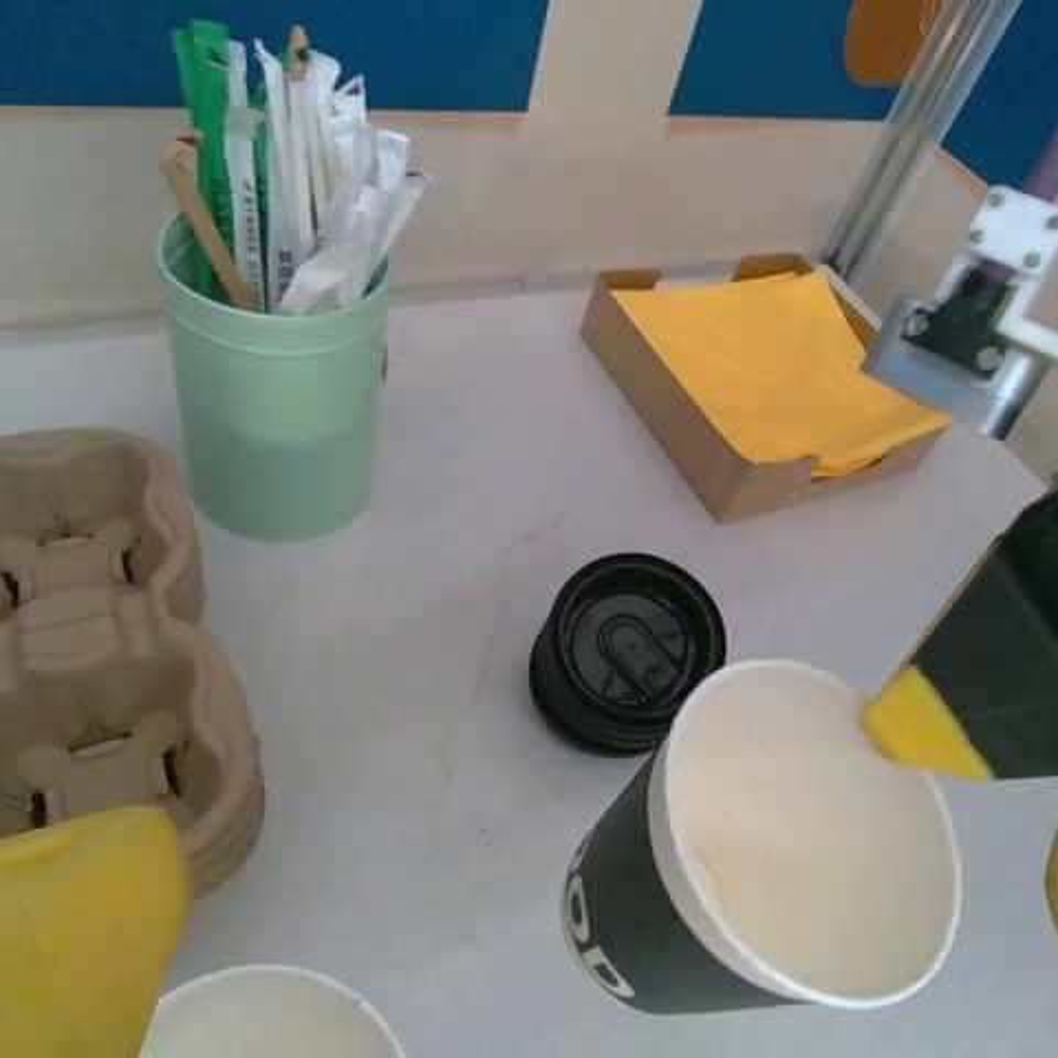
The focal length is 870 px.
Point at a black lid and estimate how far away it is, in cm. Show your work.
Position in the image: (627, 651)
Opposite edges: (557, 732), (684, 571)
Size in pixels = √((684 - 557)² + (732 - 571)²) = 205 px
Physical size ≈ 10.3 cm
Distance = focal length · physical size / size in pixels = 870 · 10.3 / 205 = 43.7 cm
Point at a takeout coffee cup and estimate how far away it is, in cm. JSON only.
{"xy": [774, 884], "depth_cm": 27.4}
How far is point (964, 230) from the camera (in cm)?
80.3
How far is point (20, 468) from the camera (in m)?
0.38
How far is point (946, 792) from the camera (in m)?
0.49
